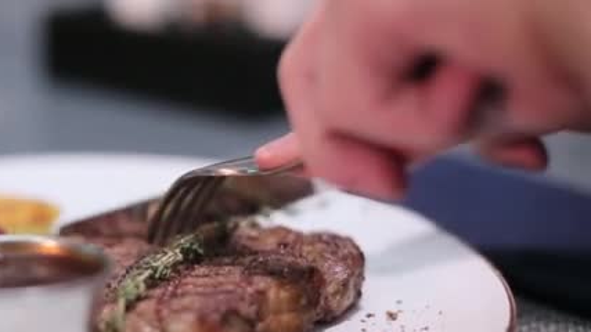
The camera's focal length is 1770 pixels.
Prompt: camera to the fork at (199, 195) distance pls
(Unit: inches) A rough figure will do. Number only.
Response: 27

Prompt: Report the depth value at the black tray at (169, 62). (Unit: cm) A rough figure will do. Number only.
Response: 111

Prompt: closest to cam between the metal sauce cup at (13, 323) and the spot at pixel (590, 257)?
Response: metal sauce cup at (13, 323)

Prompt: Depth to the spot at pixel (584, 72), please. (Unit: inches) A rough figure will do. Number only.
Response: 19

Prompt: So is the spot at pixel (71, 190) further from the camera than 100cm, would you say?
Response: Nope.

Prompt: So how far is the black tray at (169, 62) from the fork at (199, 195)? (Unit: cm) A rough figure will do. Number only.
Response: 44

